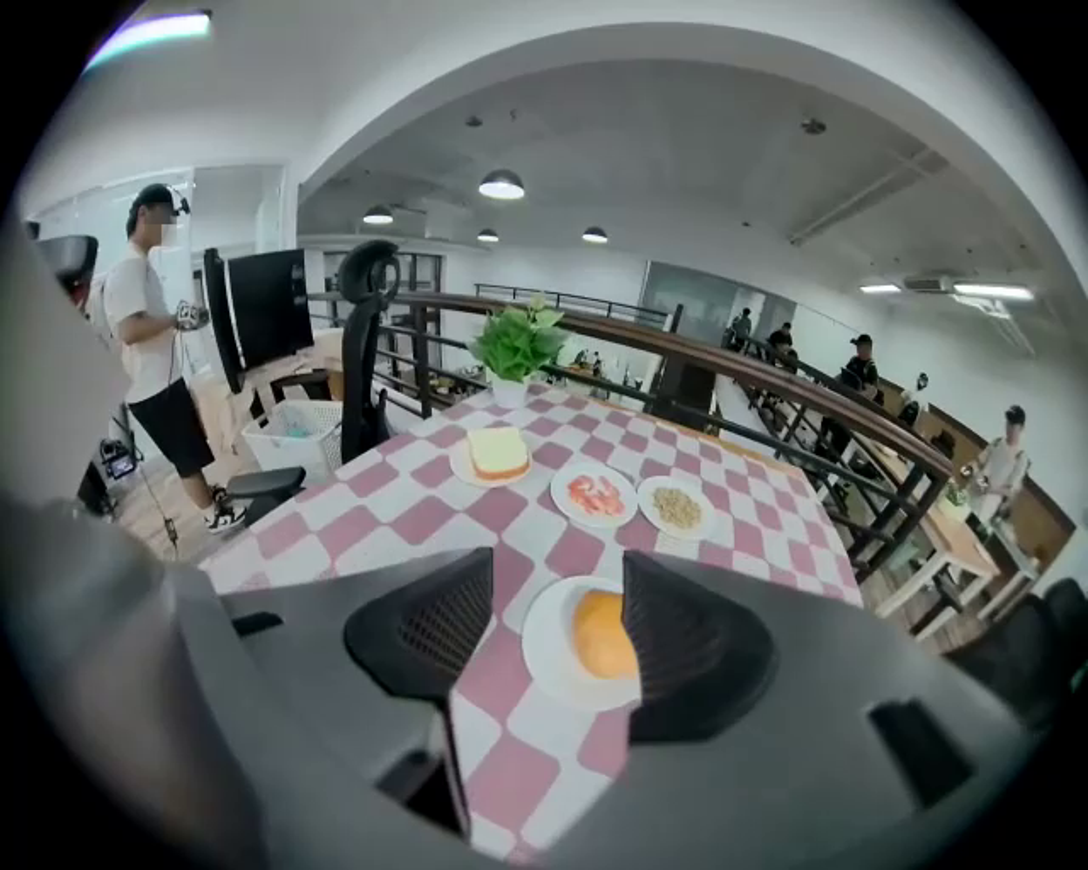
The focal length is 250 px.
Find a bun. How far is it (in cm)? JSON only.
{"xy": [599, 634], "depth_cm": 20.3}
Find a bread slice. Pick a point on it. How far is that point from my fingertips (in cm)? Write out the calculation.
Where the fingertips would meet: at (535, 548), depth ≈ 10.7 cm
Bread slice: at (497, 454), depth ≈ 45.3 cm
Forward = object depth - fingertip depth = 45.3 - 10.7 = 34.6 cm
Right of the fingertips ≈ -9.1 cm
Down from the fingertips ≈ -0.5 cm
Total distance = sqrt(forward^2 + right^2 + down^2) = sqrt(34.6^2 + (-9.1)^2 + (-0.5)^2) = 35.8 cm
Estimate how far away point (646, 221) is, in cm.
387.1
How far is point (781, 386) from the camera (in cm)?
62.4
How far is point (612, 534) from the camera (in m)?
0.372
